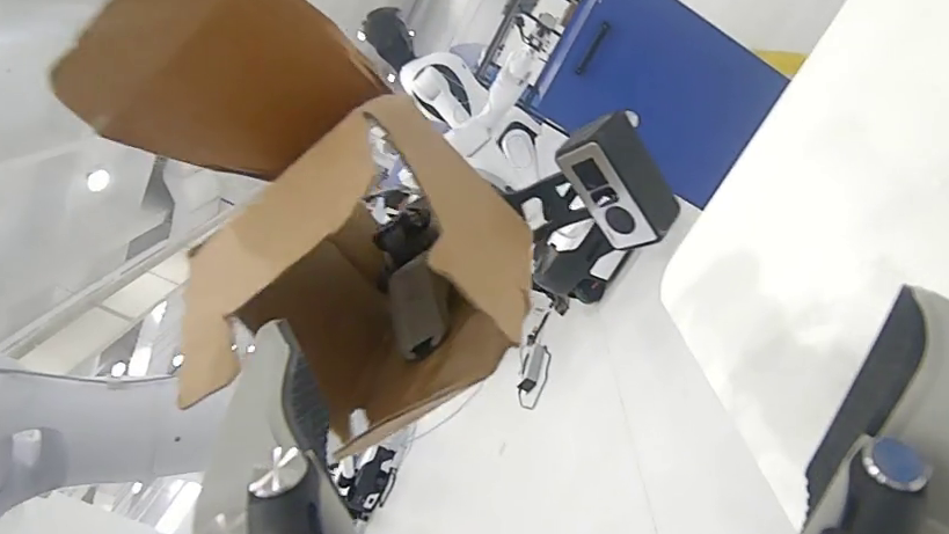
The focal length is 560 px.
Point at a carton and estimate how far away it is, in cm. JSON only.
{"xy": [204, 61], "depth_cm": 17.0}
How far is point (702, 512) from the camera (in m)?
1.50
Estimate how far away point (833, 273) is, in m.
0.42
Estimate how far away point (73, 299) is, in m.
5.22
